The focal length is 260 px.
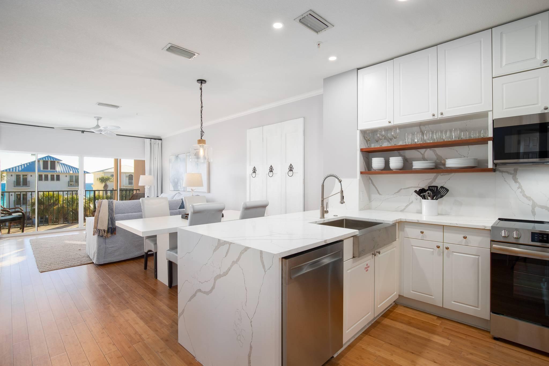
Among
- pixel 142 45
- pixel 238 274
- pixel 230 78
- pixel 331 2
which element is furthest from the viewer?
pixel 230 78

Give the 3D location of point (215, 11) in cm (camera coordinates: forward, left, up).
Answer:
(212, 47, 137)

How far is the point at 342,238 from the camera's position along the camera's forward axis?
179 cm

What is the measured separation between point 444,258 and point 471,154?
112 centimetres

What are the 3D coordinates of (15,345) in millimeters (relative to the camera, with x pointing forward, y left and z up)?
(2027, 1985, -1242)

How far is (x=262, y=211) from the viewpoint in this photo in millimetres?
3332

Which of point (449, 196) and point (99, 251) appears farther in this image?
point (99, 251)

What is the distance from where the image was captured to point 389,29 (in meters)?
2.38

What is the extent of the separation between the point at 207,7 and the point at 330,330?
8.22ft

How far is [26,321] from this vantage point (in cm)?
238

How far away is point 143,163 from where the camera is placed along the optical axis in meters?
9.02

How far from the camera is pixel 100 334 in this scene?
2176 millimetres

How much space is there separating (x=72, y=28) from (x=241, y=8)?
5.08ft

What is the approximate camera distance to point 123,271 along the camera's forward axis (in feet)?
12.2

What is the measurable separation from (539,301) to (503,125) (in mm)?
1392

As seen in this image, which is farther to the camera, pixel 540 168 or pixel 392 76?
pixel 392 76

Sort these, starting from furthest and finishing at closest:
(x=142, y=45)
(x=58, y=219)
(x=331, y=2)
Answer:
(x=58, y=219) → (x=142, y=45) → (x=331, y=2)

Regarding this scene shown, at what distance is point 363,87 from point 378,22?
0.92m

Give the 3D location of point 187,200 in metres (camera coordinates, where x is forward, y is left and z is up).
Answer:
(4.70, 1.54, -0.32)

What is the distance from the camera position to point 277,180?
4465 millimetres

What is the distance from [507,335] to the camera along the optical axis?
6.63 ft

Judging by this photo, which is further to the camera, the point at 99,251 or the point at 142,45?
the point at 99,251

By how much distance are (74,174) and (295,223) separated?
728 centimetres
